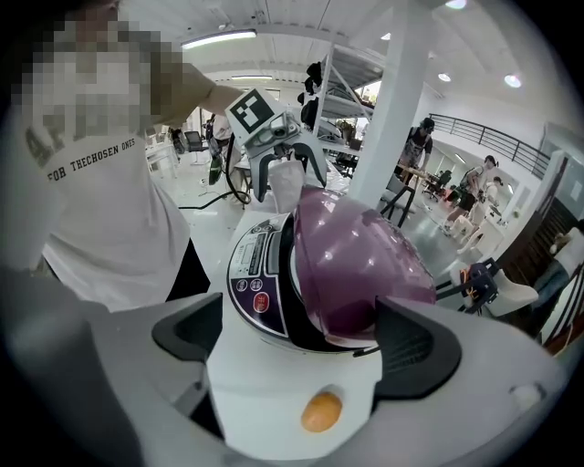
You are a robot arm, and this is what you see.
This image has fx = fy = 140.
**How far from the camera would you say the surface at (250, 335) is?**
Somewhere near 268 millimetres.

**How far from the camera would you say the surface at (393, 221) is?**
Somewhere near 1752 millimetres.

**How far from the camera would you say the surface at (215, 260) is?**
Somewhere near 1262 millimetres.

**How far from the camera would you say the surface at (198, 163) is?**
Somewhere near 3068 millimetres.

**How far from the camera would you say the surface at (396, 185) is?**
Somewhere near 1030 millimetres.

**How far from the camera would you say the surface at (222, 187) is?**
Somewhere near 2243 millimetres.

